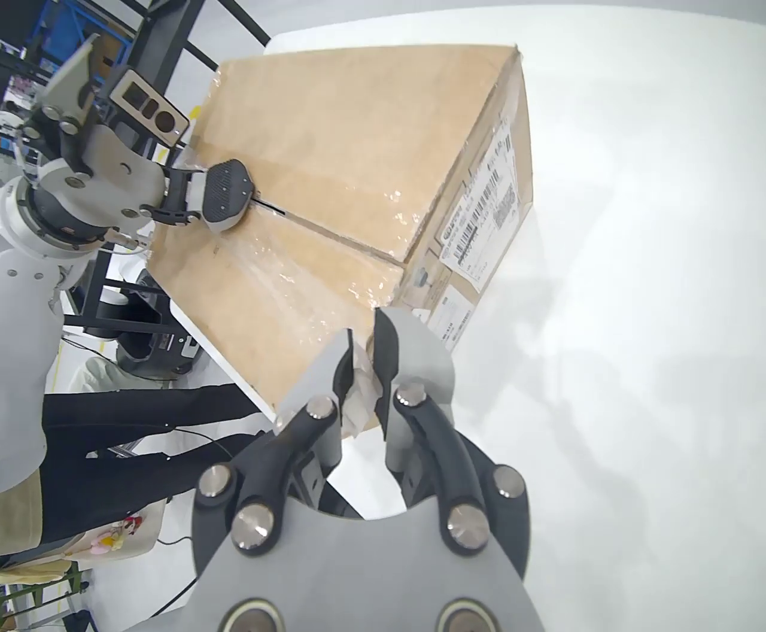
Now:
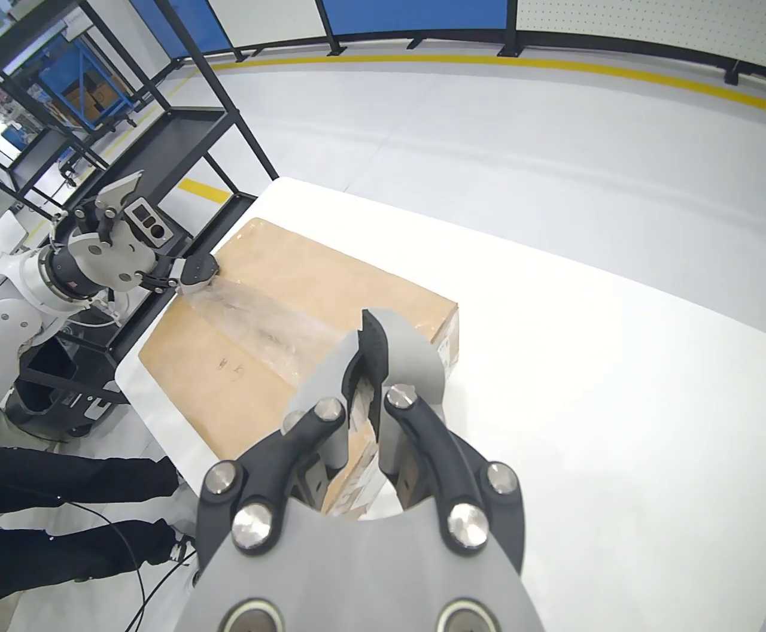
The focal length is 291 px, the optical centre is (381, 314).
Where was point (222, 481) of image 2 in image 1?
on the gripper
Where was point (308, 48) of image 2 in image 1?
out of view
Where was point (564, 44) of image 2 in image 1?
out of view
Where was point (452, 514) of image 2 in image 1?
on the gripper
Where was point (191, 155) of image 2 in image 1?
[172, 52]
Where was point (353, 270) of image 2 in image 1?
[342, 78]
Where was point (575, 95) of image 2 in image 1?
out of view
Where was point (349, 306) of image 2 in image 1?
[342, 129]
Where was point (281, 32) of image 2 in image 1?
out of view
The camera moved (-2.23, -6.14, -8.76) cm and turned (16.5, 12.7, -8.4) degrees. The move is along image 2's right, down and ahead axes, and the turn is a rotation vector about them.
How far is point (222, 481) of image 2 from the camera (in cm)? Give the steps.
Match in image 1: it moves with the camera, so can't triangulate
Estimated depth: about 6.3 cm
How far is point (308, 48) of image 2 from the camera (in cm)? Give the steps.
Match in image 1: out of view, so can't triangulate
Estimated depth: about 241.6 cm
